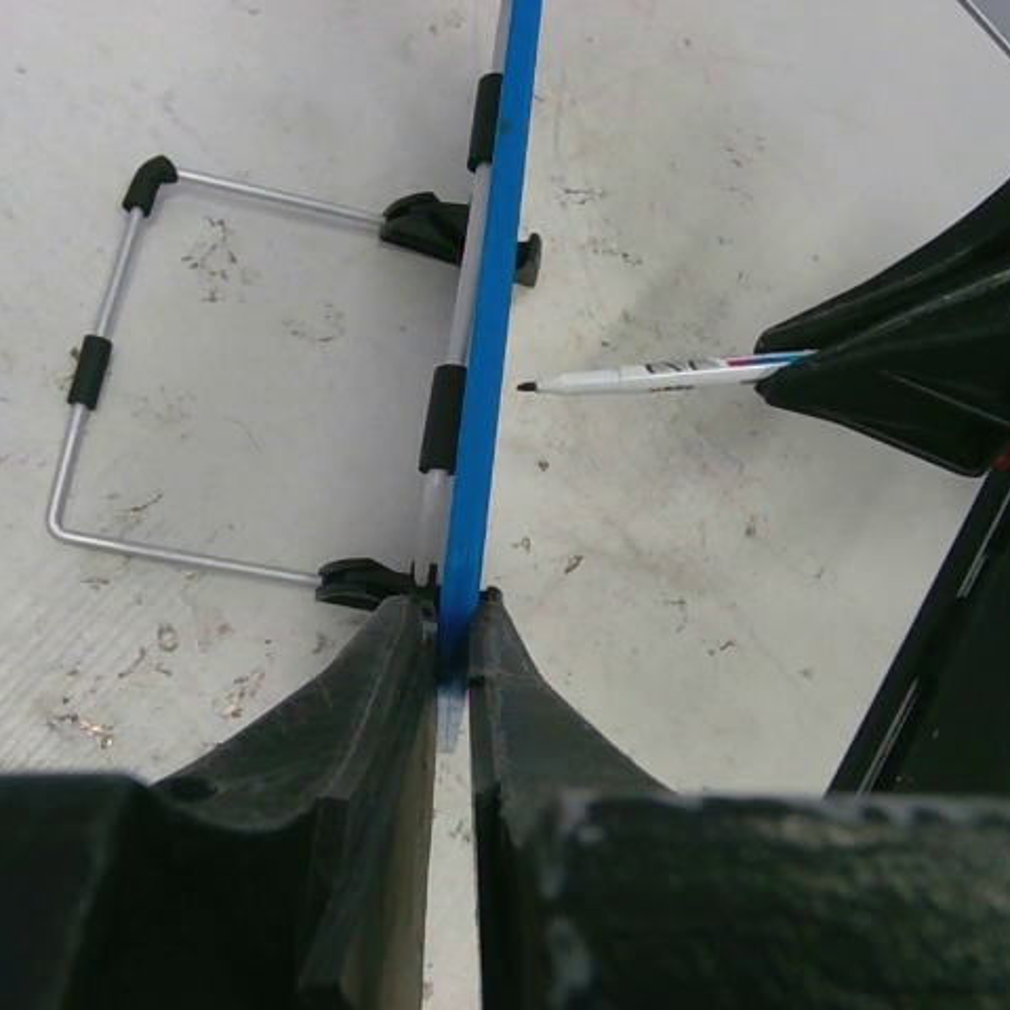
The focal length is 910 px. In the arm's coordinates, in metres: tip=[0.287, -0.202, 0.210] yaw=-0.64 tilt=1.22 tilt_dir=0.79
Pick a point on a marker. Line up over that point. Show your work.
Marker: pixel (665, 377)
Where the gripper would land: (261, 715)
Offset right in the image ≈ 0.113 m
Offset up in the image ≈ 0.111 m
Image right, in the arm's axes = (cos(yaw), sin(yaw)) = (cos(-0.64), sin(-0.64)) = (0.802, -0.597)
Image up, in the arm's axes = (-sin(yaw), cos(yaw)) = (0.597, 0.802)
Move = offset right * image right + offset up * image up = 0.113 * (0.802, -0.597) + 0.111 * (0.597, 0.802) = (0.157, 0.022) m
New position = tip + move = (0.287, -0.202) + (0.157, 0.022) = (0.444, -0.180) m
Distance to move = sqrt(0.157^2 + 0.022^2) = 0.159 m
Lined up before the move (within 0.02 m)? 0.159 >= 0.02, so no
